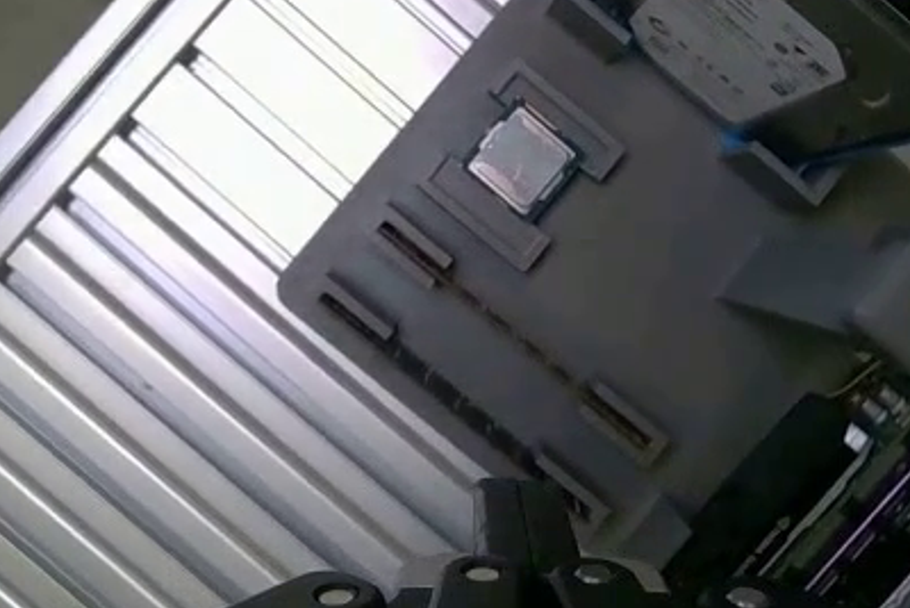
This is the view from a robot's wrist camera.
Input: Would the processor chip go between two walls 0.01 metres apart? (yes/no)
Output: no
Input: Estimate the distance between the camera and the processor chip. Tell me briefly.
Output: Estimated at 0.356 metres.
